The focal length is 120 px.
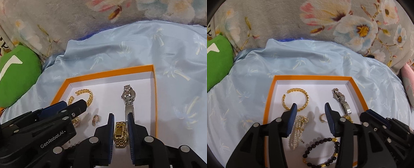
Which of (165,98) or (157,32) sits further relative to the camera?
(157,32)

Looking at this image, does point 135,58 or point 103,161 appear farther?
point 135,58

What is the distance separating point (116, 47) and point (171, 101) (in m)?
0.18

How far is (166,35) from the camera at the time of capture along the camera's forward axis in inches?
8.32

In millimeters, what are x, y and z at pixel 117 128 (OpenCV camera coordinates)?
(18, 61, 155)

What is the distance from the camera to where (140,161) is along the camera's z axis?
2.38 inches

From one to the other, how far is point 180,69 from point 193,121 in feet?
0.34

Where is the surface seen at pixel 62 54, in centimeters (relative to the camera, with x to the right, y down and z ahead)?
(-17.3, -12.0, 46.0)

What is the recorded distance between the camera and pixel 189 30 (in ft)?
0.62

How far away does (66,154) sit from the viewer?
0.07m

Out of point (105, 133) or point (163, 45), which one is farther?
point (163, 45)

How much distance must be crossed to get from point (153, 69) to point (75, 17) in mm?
307

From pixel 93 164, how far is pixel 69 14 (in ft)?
1.33

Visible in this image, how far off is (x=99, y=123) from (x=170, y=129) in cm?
11.3

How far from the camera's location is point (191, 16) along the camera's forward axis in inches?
8.77

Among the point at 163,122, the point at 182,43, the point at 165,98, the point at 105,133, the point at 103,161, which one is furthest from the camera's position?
the point at 182,43

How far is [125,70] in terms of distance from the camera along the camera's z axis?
218 millimetres

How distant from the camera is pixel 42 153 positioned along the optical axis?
76 millimetres

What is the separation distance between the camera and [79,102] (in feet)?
0.53

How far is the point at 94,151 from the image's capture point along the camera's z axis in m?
0.07

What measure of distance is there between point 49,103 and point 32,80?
0.26 metres

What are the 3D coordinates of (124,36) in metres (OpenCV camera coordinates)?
(0.051, -0.123, 0.280)

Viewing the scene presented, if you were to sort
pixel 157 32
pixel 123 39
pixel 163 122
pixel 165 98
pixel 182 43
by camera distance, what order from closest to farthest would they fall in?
1. pixel 163 122
2. pixel 165 98
3. pixel 182 43
4. pixel 157 32
5. pixel 123 39
